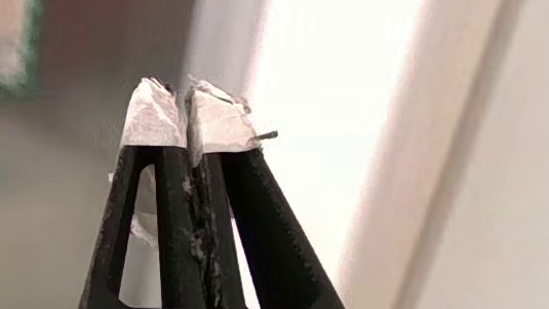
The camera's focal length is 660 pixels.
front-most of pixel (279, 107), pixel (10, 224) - pixel (10, 224)
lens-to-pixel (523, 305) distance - 49 centimeters
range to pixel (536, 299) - 49 centimeters
